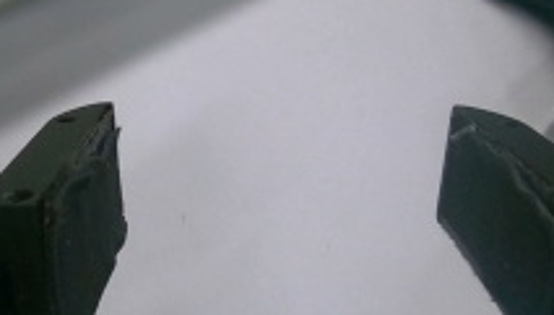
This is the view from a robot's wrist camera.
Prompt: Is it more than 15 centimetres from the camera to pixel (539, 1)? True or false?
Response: True

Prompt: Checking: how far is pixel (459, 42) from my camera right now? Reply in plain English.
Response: Approximately 28 centimetres.

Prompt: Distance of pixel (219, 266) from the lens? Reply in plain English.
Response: That's 19 centimetres.

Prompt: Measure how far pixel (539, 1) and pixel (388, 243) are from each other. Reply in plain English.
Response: Roughly 16 centimetres in a straight line.

